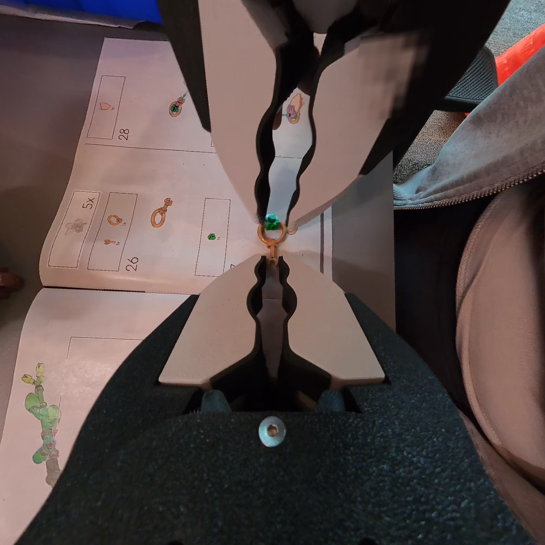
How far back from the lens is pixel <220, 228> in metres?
0.150 m.
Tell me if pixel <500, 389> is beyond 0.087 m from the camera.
Yes.
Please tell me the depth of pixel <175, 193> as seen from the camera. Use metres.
0.154 m.
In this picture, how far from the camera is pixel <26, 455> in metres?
0.120 m.
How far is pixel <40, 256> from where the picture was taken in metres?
0.142 m.
